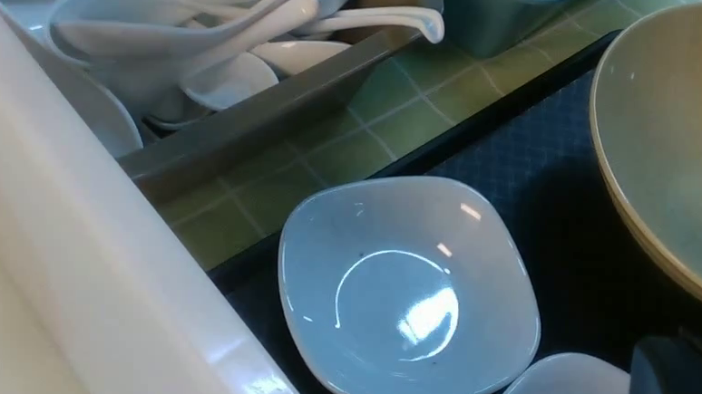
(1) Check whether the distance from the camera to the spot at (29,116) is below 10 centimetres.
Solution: nope
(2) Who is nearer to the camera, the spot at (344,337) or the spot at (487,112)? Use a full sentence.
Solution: The spot at (344,337) and the spot at (487,112) differ in depth, and the closer of them is the spot at (344,337).
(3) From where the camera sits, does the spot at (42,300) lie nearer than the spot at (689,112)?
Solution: yep
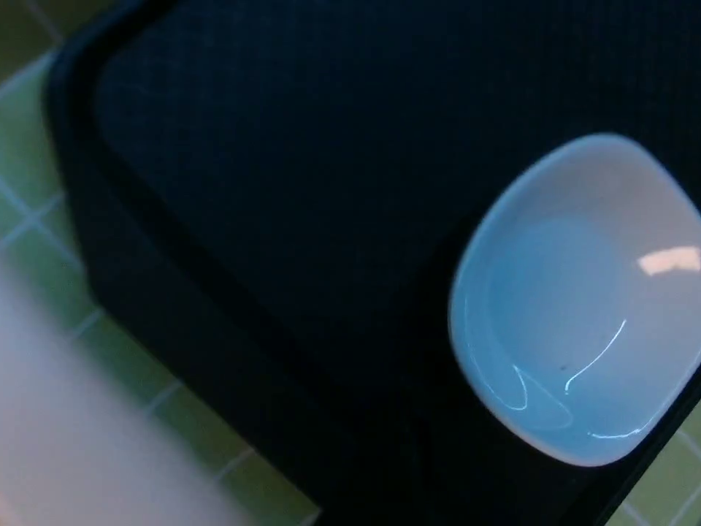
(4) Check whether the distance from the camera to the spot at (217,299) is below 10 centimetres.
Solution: nope
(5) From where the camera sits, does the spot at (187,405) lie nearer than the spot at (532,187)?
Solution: yep
